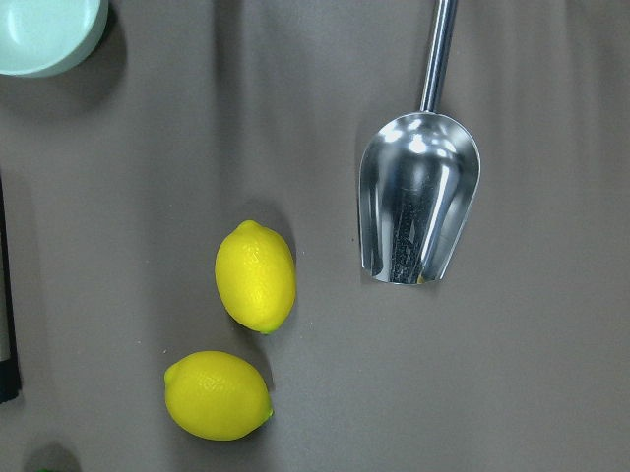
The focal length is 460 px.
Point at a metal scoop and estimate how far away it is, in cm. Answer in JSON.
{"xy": [418, 196], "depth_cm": 37.7}
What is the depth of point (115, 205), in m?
0.406
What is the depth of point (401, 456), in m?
0.415
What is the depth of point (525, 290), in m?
0.411
